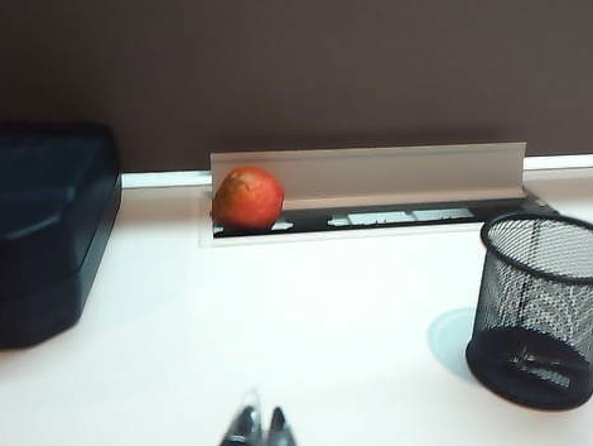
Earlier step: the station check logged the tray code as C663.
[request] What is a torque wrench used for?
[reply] It is used to tighten a bolt or nut to a set amount of torque.
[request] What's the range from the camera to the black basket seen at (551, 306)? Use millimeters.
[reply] 328mm
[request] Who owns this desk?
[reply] Can't tell from the photo.
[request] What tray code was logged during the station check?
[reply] The logged tray code was C663.
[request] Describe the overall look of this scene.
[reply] It is a bright, pale work surface against a dark brown backdrop. The middle is mostly clear, with a few items spread around the sides and back. The view looks slightly soft and the surface is brightly lit.
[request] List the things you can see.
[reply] Red-orange round fruit, black mesh holder, dark boxy object, white desk with open flap, gripper tips.
